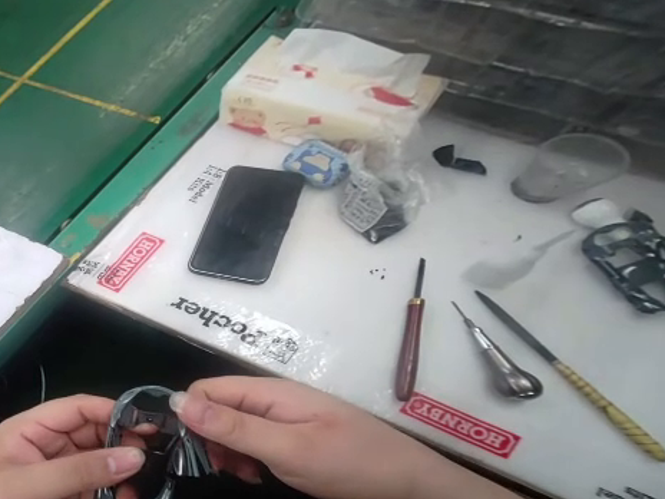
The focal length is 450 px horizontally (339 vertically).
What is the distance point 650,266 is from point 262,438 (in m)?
0.44

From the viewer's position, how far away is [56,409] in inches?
8.30

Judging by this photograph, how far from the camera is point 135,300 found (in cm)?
40.4

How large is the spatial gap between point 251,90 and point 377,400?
0.39m

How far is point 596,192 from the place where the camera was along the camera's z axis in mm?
600

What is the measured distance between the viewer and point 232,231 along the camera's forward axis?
0.46m

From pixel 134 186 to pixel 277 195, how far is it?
14.6cm

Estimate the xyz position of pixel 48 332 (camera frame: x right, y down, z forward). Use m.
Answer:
(-0.476, 0.176, 0.709)

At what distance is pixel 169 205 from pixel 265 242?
0.11 meters

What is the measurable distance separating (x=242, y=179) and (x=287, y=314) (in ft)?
0.62

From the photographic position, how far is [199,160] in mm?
517

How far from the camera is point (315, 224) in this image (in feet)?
1.65

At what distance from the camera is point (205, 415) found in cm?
21.7

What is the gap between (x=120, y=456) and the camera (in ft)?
0.63

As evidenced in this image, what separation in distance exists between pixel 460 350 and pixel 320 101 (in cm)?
31.6

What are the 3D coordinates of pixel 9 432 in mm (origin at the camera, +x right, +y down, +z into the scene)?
(-163, 128, 190)

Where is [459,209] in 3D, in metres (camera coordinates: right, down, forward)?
(0.103, -0.042, 0.549)

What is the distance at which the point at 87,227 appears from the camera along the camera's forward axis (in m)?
0.44
